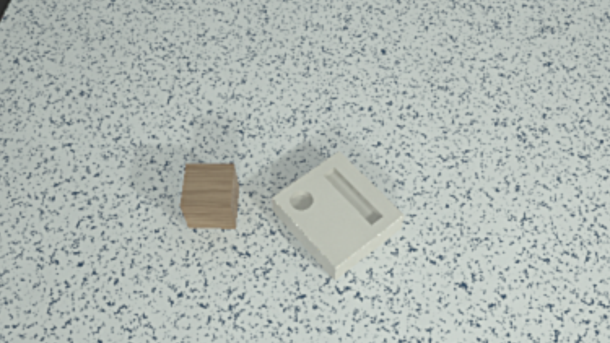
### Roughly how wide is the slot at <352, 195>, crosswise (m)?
0.011

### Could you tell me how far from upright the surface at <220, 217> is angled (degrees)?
0

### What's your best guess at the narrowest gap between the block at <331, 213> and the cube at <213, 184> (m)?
0.025

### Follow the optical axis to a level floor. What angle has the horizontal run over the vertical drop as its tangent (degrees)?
32

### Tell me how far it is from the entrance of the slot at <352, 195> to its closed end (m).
0.006

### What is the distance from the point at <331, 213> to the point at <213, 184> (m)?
0.081

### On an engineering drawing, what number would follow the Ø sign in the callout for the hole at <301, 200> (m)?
0.016

